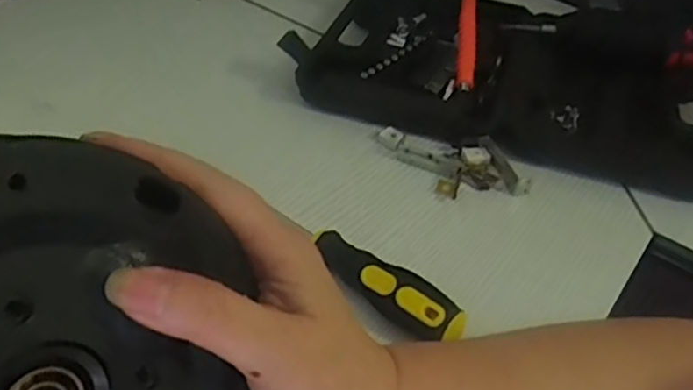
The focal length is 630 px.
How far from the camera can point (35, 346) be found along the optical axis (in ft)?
0.613

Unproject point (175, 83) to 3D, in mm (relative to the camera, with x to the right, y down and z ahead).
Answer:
(-144, -95, 556)

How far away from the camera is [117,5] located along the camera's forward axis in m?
0.636

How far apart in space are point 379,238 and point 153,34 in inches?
12.80

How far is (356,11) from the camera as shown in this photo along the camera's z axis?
0.630m

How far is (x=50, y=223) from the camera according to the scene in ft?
0.604

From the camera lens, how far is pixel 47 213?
18.3 cm

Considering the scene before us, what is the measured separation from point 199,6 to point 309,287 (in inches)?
19.16

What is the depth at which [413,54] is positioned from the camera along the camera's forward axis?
52.9 centimetres

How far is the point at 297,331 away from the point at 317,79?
1.108 feet

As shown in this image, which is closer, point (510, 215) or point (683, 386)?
point (683, 386)

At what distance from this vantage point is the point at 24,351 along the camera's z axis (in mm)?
185

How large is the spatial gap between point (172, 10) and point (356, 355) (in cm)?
49.8

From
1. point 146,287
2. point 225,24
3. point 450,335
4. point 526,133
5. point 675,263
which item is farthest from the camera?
point 225,24

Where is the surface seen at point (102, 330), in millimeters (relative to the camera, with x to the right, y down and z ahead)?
(-74, 42, 200)

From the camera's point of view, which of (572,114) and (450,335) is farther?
(572,114)

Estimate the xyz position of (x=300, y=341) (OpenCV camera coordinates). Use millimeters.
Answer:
(-15, 49, 212)

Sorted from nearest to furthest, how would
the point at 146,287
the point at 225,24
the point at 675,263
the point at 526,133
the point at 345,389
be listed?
the point at 146,287 < the point at 345,389 < the point at 675,263 < the point at 526,133 < the point at 225,24

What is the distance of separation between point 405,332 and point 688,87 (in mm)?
377

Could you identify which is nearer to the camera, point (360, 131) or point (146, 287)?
point (146, 287)

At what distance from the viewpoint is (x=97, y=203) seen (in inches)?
7.61

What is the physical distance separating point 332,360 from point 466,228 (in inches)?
9.37

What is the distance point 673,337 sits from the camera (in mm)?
315
